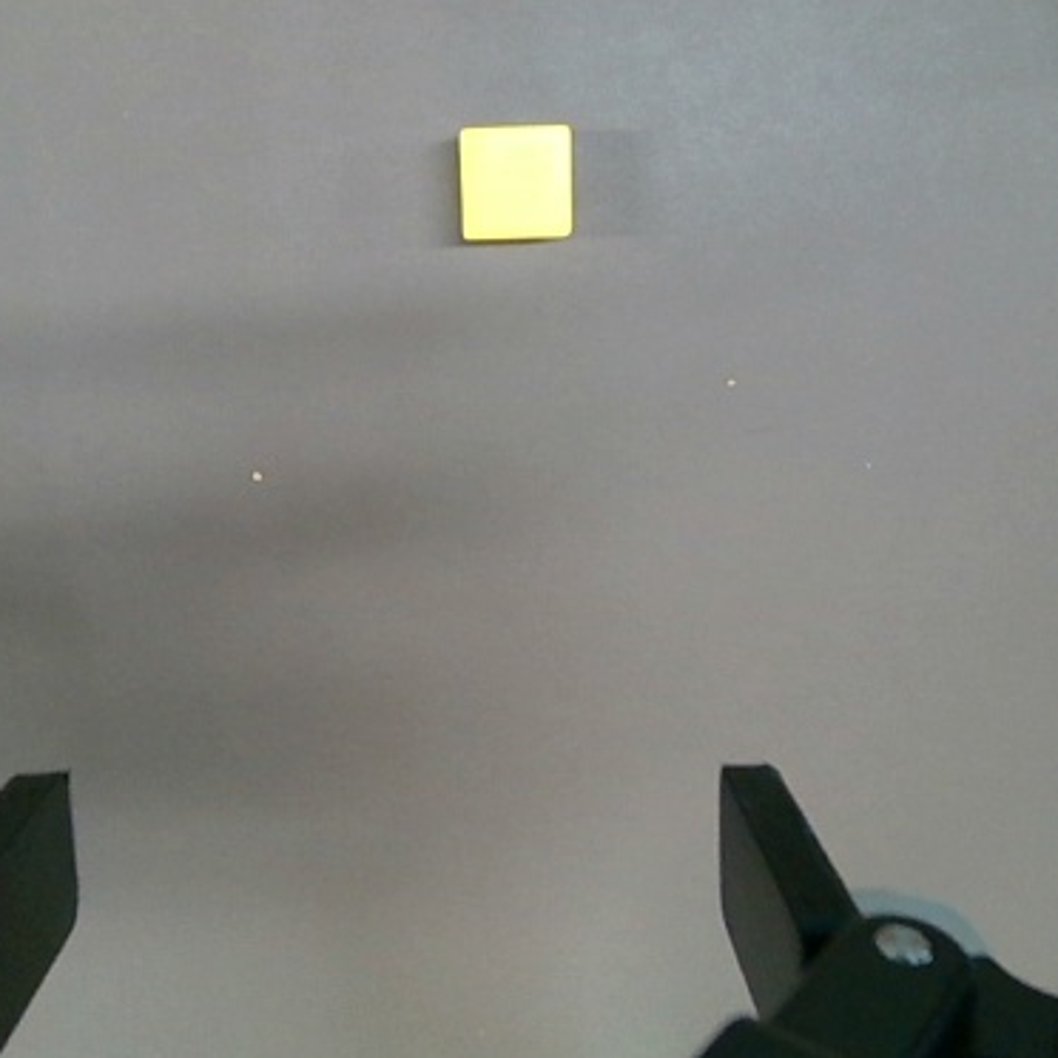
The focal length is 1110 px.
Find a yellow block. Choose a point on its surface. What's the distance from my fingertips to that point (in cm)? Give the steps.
Where the fingertips would meet: pixel (398, 789), depth ≈ 16.4 cm
Yellow block: pixel (516, 169), depth ≈ 49.0 cm
Forward = object depth - fingertip depth = 49.0 - 16.4 = 32.6 cm
Right of the fingertips ≈ 3.1 cm
Down from the fingertips ≈ -15.7 cm
Distance = √(forward² + right² + down²) = √(32.6² + 3.1² + (-15.7)²) = 36.3 cm
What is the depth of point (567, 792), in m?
0.594
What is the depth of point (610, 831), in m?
0.596
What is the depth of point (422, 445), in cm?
56.5
